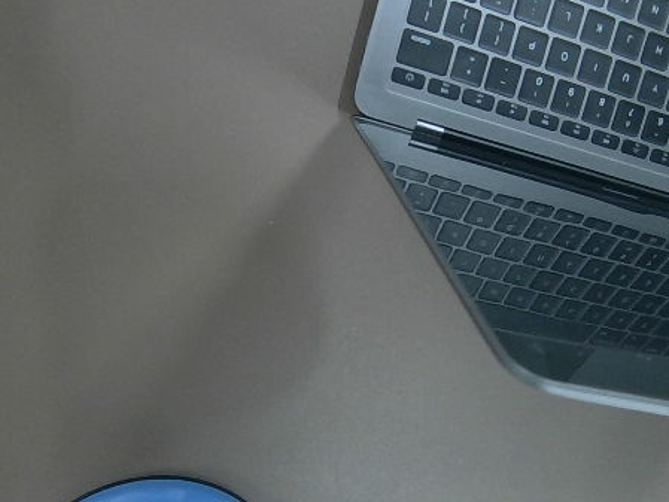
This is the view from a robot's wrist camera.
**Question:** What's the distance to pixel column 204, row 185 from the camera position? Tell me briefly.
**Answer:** 324 mm or so.

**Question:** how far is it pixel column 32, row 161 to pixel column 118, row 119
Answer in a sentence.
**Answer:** My estimate is 41 mm.

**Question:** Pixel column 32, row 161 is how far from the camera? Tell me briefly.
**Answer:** Depth: 305 mm.

